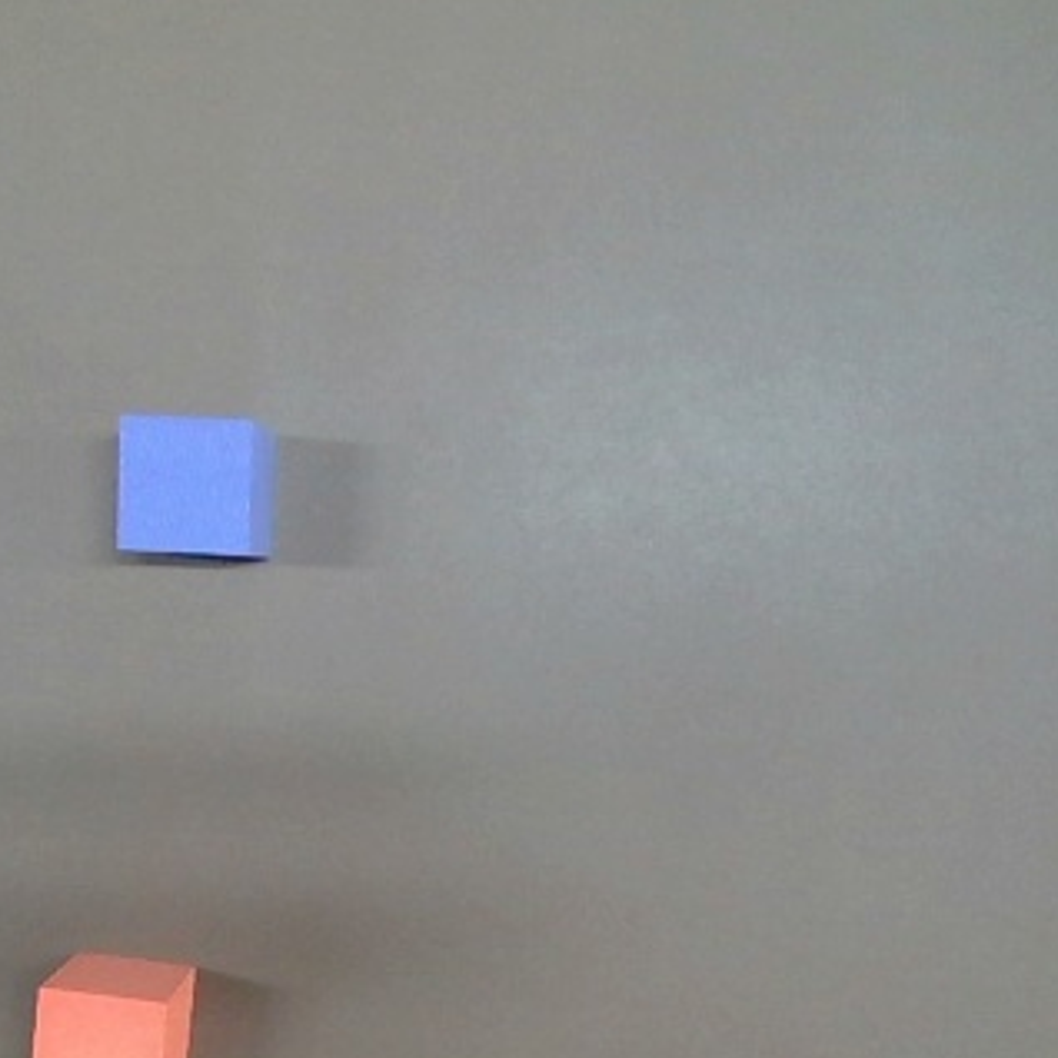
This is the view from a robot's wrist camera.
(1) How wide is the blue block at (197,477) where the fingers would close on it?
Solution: 69 millimeters
